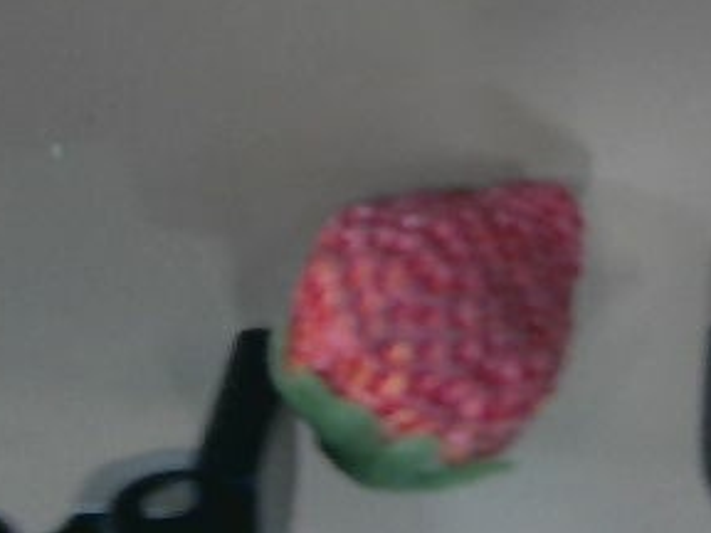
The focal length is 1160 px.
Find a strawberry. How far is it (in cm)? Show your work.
Pixel: (418, 354)
Endpoints: (410, 484), (436, 191)
Size in pixels = sqrt((436 - 410)**2 + (484 - 191)**2) = 294 px
Actual size ~ 3.2 cm
Depth = focal length * actual size / size in pixels = 1160 * 3.2 / 294 = 12.6 cm
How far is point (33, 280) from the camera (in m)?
0.136
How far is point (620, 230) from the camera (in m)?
0.145
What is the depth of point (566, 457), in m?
0.180
